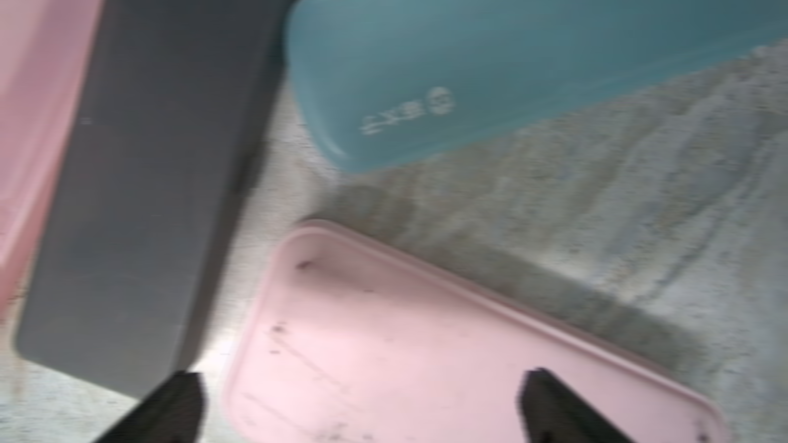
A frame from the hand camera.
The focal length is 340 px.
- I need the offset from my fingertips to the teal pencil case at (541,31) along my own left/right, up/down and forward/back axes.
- 8 centimeters right, 8 centimeters up and 9 centimeters forward.
